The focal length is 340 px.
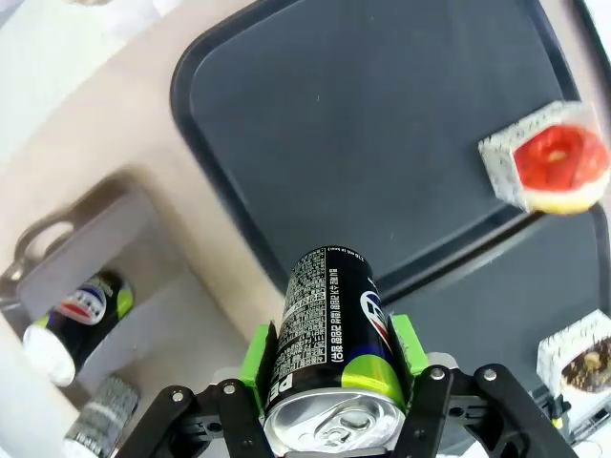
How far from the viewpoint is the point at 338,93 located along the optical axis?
253 mm

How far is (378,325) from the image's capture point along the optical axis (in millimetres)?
125

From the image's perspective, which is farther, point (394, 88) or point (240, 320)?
point (240, 320)

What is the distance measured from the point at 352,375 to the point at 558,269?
0.335m

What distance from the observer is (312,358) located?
0.106 metres

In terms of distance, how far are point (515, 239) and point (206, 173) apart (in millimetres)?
293

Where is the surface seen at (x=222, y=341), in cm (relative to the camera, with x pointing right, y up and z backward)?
(-8.9, -9.4, -32.7)

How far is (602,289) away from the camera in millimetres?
324

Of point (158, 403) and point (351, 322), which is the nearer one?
point (158, 403)

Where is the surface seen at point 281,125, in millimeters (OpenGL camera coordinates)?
(-25, 96, -261)

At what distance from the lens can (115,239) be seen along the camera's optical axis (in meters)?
0.289

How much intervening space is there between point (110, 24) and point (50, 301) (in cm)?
30.1

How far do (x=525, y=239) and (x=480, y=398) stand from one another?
0.894ft

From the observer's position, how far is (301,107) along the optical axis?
0.841 feet

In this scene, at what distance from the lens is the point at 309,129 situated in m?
0.262

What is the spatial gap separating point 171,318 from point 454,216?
0.938 feet

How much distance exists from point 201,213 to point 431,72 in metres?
0.227

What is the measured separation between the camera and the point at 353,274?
152mm

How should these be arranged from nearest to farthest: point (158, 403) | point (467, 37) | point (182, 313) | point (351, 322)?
point (158, 403) < point (351, 322) < point (467, 37) < point (182, 313)

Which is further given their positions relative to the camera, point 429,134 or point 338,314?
point 429,134

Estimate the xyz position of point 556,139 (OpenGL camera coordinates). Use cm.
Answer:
(18.9, 8.3, -21.2)

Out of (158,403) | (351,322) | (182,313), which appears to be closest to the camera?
(158,403)

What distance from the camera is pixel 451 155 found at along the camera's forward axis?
27.0 cm
